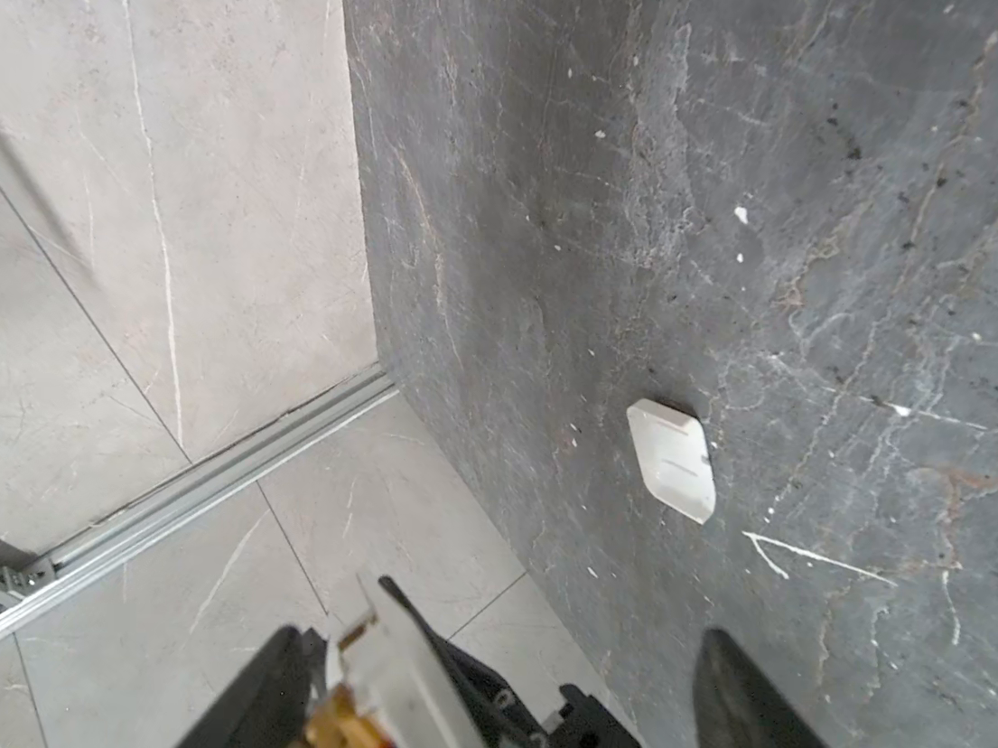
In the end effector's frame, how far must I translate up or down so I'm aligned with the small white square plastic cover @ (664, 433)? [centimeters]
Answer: 9.2 down
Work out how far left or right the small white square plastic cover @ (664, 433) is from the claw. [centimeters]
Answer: 7.8 right
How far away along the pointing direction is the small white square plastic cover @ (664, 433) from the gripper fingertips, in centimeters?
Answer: 17.0
